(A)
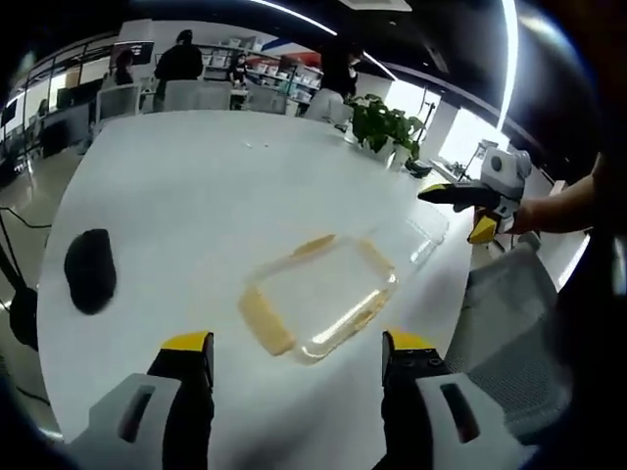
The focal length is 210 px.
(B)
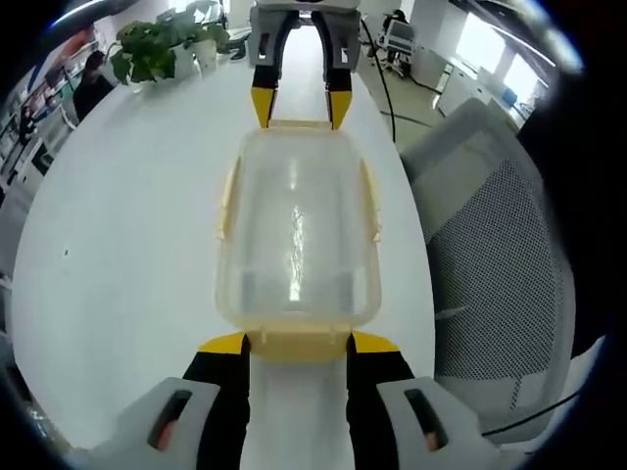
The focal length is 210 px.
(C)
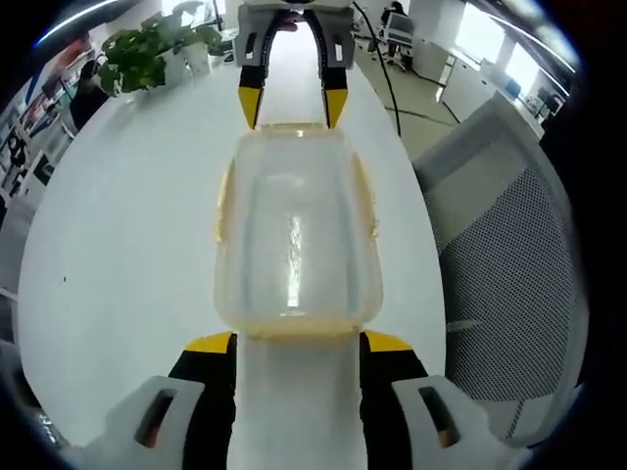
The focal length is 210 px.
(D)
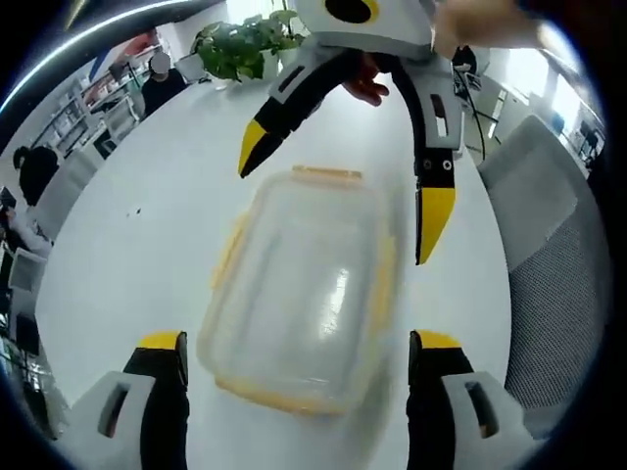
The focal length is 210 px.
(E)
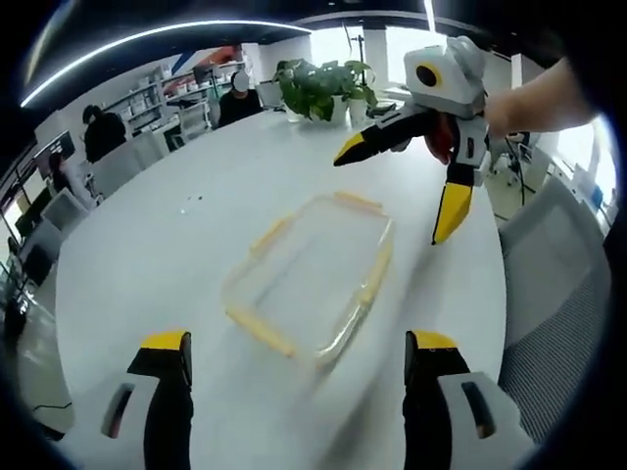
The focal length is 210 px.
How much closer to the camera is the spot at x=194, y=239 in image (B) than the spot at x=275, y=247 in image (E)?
2.8in
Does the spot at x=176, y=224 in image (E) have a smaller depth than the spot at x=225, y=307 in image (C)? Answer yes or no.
No
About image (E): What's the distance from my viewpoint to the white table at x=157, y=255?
11.7in
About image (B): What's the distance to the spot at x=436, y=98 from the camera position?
88.3in
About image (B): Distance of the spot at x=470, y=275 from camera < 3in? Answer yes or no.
No
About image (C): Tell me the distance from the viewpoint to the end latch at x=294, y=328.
7.0in
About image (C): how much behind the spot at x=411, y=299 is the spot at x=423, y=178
2.9in
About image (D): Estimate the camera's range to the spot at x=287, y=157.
11.8in
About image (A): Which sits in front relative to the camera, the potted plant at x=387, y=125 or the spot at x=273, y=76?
The potted plant at x=387, y=125
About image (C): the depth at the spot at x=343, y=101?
6.4in
